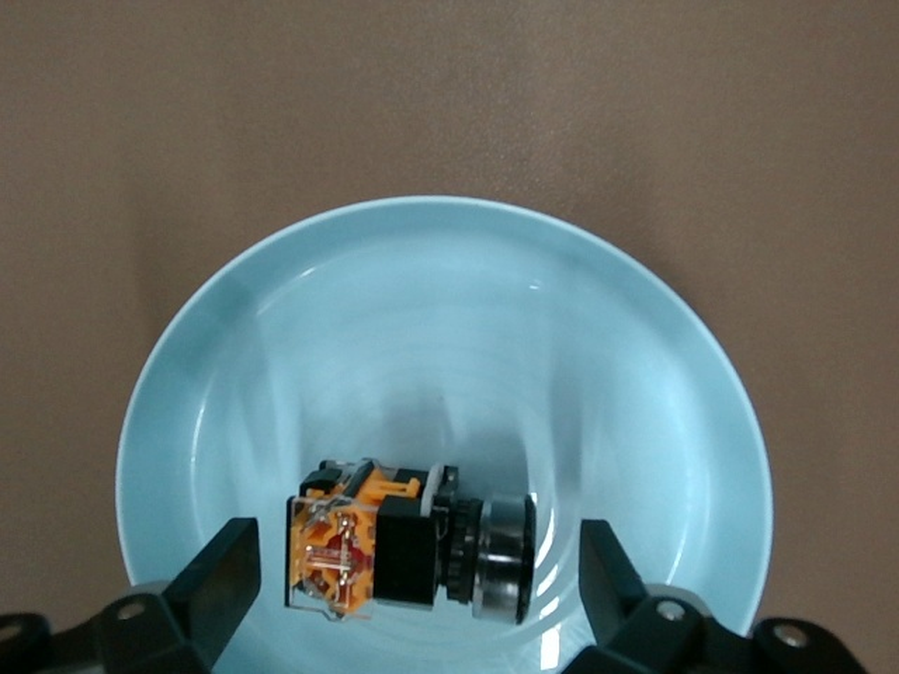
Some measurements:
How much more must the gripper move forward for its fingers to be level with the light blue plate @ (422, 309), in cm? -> Looks like 0.9cm.
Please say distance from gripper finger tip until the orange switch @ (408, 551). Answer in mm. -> The orange switch @ (408, 551) is 20mm away.
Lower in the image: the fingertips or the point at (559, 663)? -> In the image, the point at (559, 663) appears lower than the fingertips.
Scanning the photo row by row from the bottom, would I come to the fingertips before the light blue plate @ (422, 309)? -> Yes.
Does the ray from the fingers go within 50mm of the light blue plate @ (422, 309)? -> no
